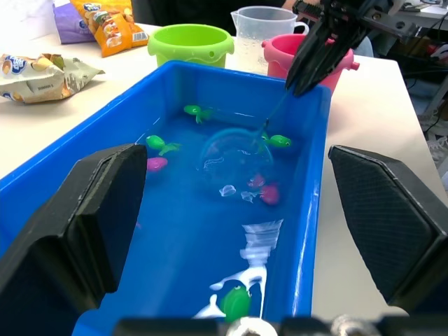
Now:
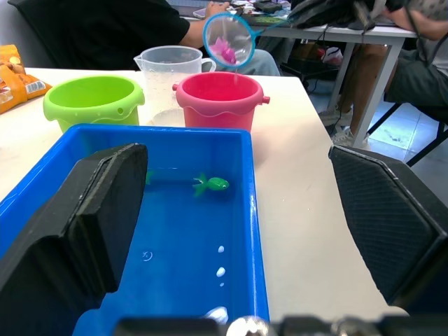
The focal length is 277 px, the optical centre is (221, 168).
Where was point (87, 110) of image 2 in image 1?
[183, 48]
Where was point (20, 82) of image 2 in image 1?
[129, 30]
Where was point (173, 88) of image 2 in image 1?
[263, 45]
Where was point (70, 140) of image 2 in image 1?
[163, 73]
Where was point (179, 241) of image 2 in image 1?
[241, 176]
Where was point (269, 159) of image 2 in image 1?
[344, 130]
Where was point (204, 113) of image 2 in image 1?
[288, 67]
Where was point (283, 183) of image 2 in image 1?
hidden
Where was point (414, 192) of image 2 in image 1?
on the gripper
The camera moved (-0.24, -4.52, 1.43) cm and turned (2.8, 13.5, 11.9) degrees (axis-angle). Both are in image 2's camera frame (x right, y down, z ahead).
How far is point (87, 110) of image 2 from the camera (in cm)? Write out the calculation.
Same point in image 1: (183, 48)
Lens distortion: small
Corrected for the turn = (183, 48) rotated by (-2.8, -13.5, -11.9) degrees = (90, 73)
Shift in y = 73 - 110 = -37 px
Pixels from centre = 73 - 168 = -95 px
Depth = (focal length · move down - pixels from centre · move ahead) / shift = (277 · (-4.52) - (-95) · 1.43) / (-37) = (-1252.04 - (-135.85)) / (-37) = -1116.19 / (-37) = 30.2 cm
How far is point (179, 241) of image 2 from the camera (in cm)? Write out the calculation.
Same point in image 1: (241, 176)
Lens distortion: small
Corrected for the turn = (241, 176) rotated by (-2.8, -13.5, -11.9) degrees = (178, 192)
Shift in y = 192 - 241 = -49 px
Pixels from centre = 192 - 168 = 24 px
Depth = (focal length · move down - pixels from centre · move ahead) / shift = (277 · (-4.52) - 24 · 1.43) / (-49) = (-1252.04 - 34.32) / (-49) = -1286.36 / (-49) = 26.3 cm
